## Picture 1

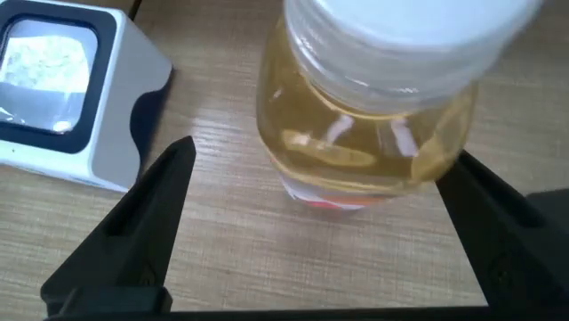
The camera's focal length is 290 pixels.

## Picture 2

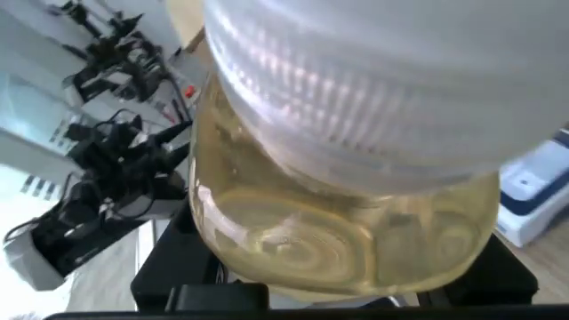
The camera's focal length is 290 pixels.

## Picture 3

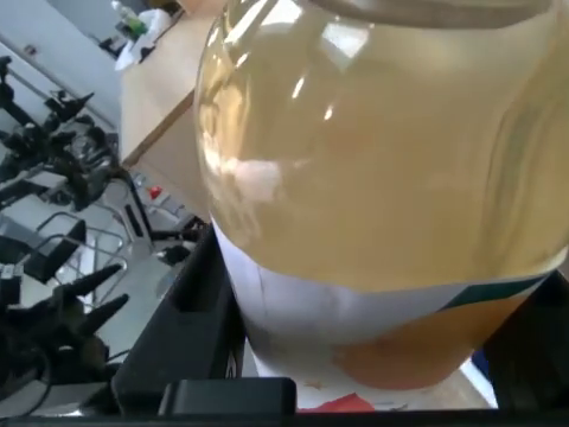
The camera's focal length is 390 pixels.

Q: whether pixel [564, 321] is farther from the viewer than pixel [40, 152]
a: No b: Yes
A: a
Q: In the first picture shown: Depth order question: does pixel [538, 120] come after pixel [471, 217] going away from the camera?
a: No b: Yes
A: b
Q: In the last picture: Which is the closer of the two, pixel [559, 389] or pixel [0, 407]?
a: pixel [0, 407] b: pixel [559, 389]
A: b
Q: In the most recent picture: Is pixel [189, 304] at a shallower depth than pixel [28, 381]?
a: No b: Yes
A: b
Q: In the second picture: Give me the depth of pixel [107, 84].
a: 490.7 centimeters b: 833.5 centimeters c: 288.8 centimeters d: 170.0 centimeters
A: d
